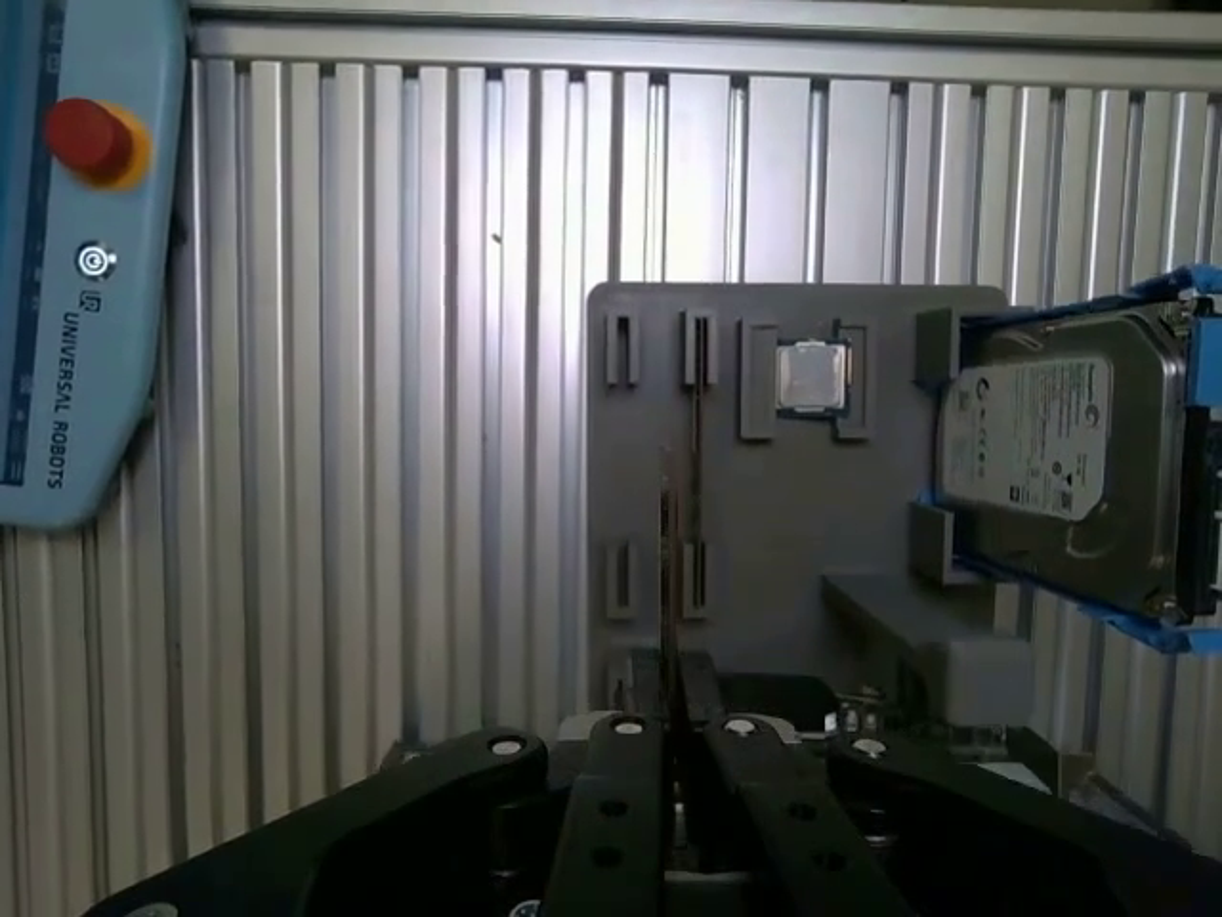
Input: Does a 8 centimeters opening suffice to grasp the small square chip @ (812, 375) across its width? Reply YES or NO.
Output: YES
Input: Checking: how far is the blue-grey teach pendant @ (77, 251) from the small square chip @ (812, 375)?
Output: Approximately 33.6 centimeters.
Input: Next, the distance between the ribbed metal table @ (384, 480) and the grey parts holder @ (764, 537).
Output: Roughly 19.0 centimeters in a straight line.
